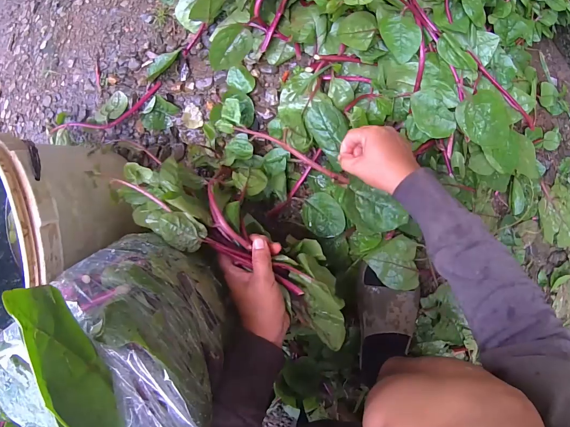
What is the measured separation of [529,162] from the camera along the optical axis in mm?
467

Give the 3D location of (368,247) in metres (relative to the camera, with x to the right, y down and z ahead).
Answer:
(0.132, 0.053, 0.514)

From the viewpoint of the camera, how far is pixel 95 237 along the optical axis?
0.429 meters

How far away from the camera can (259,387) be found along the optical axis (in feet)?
1.129

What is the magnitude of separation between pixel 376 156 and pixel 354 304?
28.4cm

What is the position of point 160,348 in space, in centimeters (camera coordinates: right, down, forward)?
(-8.6, 9.0, 20.2)

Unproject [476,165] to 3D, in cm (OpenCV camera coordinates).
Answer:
(30.9, -8.7, 47.1)

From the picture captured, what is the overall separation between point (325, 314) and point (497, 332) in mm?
223

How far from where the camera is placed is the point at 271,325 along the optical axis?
0.349 m

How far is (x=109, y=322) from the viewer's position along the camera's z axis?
18.3cm

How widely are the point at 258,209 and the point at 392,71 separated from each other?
0.309m

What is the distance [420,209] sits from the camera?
344mm

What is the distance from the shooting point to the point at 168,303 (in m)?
0.246

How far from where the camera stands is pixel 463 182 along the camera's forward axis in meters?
0.492

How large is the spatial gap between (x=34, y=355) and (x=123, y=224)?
390 mm

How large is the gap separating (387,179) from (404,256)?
0.606 ft

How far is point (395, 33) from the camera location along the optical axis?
395 mm

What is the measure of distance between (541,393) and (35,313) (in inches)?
13.73
